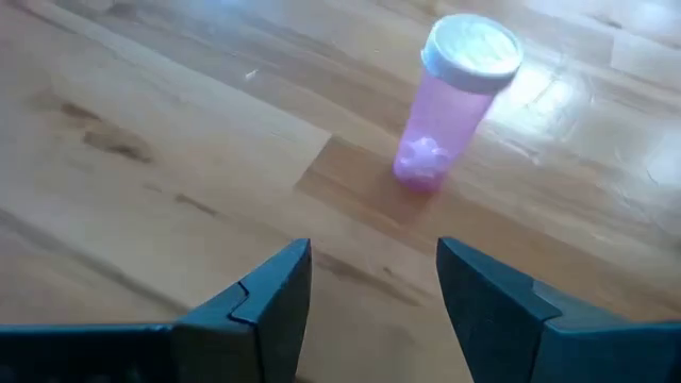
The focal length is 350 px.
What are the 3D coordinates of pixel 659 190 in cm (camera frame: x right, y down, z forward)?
(14.1, -0.1, 15.5)

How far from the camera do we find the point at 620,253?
136 mm

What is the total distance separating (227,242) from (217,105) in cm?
6.6

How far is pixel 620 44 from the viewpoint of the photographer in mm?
216

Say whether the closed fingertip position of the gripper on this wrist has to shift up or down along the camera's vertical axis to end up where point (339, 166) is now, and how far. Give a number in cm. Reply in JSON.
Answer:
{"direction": "up", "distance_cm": 2.9}

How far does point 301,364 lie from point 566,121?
0.167 metres

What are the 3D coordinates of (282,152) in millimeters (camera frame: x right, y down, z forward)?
(-27, -17, 144)

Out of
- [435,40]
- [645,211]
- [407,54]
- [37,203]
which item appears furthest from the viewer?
[407,54]

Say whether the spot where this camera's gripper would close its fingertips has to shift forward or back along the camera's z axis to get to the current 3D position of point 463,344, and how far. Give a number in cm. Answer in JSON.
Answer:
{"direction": "back", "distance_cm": 2.0}

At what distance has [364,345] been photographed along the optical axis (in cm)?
10.9

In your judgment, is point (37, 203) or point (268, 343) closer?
point (268, 343)

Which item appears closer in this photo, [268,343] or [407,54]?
[268,343]

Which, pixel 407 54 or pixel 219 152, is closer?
pixel 219 152

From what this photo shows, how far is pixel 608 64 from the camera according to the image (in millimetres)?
202

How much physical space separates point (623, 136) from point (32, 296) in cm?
25.2

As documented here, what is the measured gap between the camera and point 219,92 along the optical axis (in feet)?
0.519

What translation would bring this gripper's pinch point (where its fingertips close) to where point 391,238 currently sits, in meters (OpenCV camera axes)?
(0.006, -0.001, 0.020)

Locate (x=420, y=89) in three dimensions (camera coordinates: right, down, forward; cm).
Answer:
(2.3, -3.1, 10.6)

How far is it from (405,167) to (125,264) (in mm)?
105

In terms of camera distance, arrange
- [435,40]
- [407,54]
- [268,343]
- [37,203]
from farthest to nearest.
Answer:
[407,54] → [37,203] → [435,40] → [268,343]

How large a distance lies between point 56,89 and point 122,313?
0.358 feet

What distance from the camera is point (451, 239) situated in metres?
0.105

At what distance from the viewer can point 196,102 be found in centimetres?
15.3

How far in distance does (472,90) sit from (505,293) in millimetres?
53

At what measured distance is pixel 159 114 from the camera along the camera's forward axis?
14.8 centimetres

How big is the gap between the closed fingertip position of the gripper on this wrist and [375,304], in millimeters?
20

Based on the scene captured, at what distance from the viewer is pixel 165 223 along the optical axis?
4.82 inches
